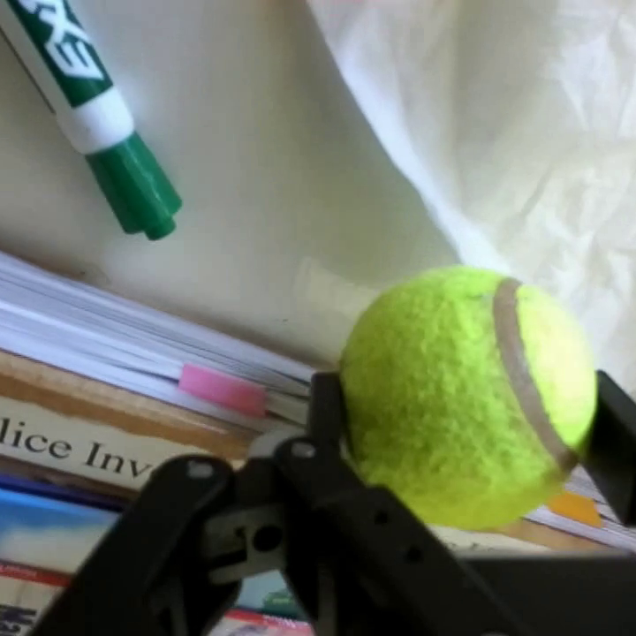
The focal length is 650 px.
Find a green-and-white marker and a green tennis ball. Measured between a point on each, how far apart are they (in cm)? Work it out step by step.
Green-and-white marker: pixel (42, 29), depth ≈ 14.7 cm
Green tennis ball: pixel (466, 365), depth ≈ 13.5 cm
Offset in the image plane ≈ 12.0 cm
Depth offset = 14.7 - 13.5 = 1.2 cm
Straight-line distance = sqrt(offset in the image plane^2 + depth offset^2) = sqrt(12.0^2 + 1.2^2) = 12.1 cm
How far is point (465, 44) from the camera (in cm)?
17.3
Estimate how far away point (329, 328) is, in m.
0.223
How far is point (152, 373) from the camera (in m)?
0.176
